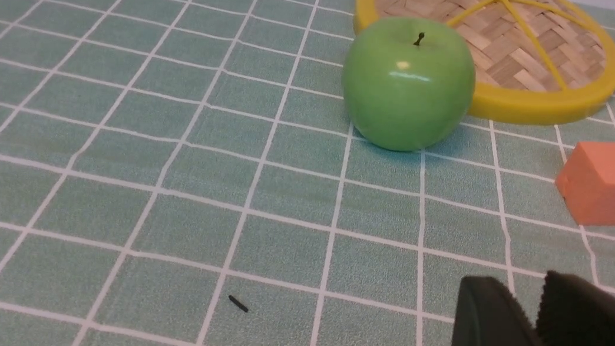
What's the depth of point column 26, row 14 in this frame? (in centimeters) 37.4
how about point column 499, row 31, is it farther than 21 centimeters from the camera
Answer yes or no. Yes
From where this photo was taken, how far away is point column 436, row 223? (in centimeters) 29.5
nearer the camera? point column 224, row 212 or point column 606, row 82 point column 224, row 212
Determine whether point column 199, row 91 is positioned at a distance of less than 20 centimeters from the camera. Answer yes or no. No
